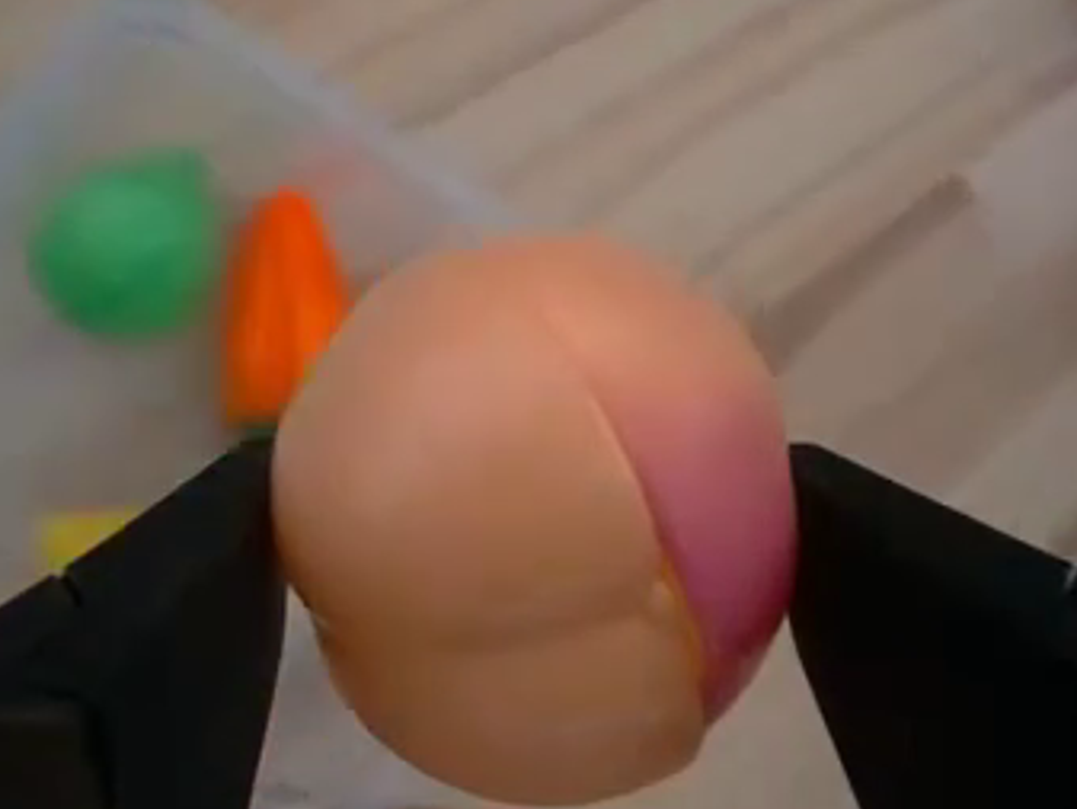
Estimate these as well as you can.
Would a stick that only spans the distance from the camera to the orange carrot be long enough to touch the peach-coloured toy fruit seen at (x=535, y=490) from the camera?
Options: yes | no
yes
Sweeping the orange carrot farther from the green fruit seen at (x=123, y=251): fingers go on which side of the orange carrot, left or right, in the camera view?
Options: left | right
left
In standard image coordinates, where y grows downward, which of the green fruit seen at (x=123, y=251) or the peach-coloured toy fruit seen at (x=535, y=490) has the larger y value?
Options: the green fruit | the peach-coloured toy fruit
the peach-coloured toy fruit
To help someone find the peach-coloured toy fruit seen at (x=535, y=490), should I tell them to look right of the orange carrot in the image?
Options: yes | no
yes
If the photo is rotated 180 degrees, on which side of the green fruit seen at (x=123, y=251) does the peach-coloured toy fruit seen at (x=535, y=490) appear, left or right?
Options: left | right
left
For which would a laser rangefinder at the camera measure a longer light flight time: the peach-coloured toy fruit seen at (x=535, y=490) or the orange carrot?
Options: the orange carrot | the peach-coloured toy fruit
the orange carrot
